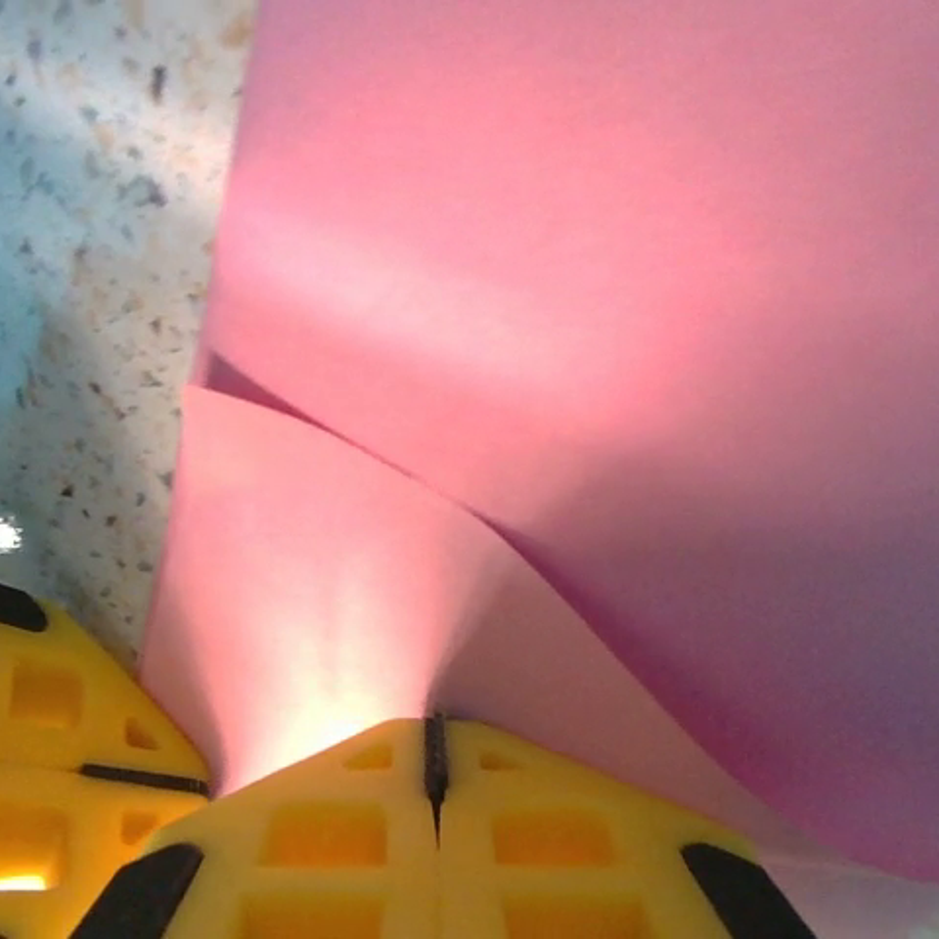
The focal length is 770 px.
- From the wrist camera, does the pink sheet seen at (675, 282) show up left or right of the gripper?
= right
- distance from camera to the pink sheet seen at (675, 282), in centimetres? Digits only.
= 7
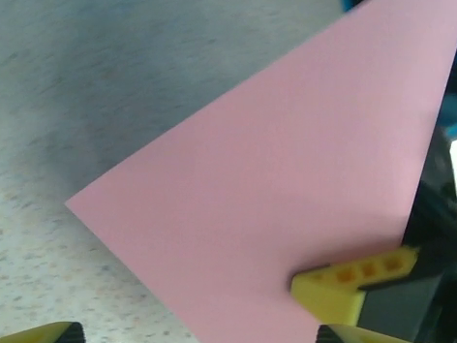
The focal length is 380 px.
- From the wrist camera, does the pink paper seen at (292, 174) show up left or right of the gripper?
= right
- distance from camera to the pink paper, in centimetres? Digits only.
= 18
